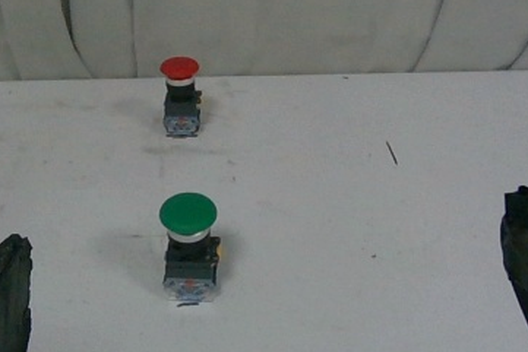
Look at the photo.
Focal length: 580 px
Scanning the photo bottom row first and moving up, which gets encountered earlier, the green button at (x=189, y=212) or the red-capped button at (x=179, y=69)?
The green button.
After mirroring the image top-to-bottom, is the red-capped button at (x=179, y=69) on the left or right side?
Left.
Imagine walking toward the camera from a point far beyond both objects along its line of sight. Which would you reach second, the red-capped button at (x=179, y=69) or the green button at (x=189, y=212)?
The green button.
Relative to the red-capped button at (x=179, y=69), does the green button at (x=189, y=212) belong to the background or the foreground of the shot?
The foreground.
